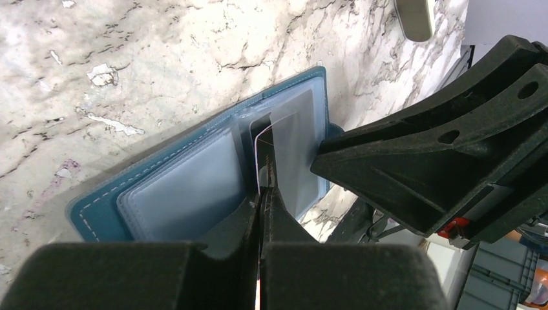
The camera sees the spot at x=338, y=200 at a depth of 265 mm.
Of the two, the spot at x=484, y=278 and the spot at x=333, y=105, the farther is the spot at x=484, y=278.
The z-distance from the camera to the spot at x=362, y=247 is 34 mm.
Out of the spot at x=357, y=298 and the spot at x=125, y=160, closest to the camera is the spot at x=357, y=298.
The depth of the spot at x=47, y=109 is 84 mm.
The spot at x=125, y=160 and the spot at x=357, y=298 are 102 mm apart.
